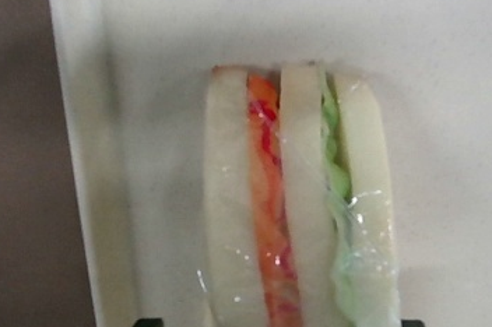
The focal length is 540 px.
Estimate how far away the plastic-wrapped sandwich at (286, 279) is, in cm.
13.4
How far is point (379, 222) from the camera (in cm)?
14.3
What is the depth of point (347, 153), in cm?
15.2
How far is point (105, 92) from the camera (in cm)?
16.4
